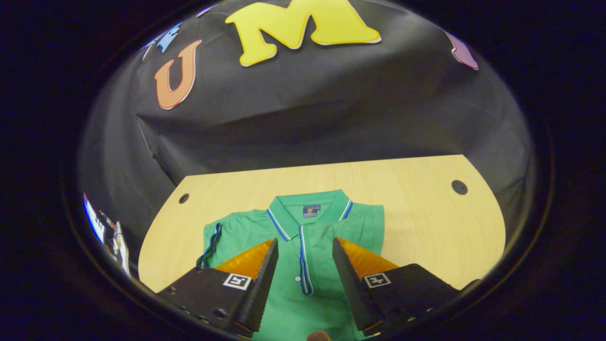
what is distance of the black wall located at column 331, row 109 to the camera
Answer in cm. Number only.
33.2
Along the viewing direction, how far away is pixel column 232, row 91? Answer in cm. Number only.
32.5
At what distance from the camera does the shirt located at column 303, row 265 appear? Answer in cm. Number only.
19.9
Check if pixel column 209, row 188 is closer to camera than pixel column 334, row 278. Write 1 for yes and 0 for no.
0
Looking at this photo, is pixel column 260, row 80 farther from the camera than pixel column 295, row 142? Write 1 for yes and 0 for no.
0
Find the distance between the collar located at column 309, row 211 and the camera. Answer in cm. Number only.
29.8
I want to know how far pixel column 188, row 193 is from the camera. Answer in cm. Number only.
42.6
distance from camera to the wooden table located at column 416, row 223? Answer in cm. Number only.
21.3
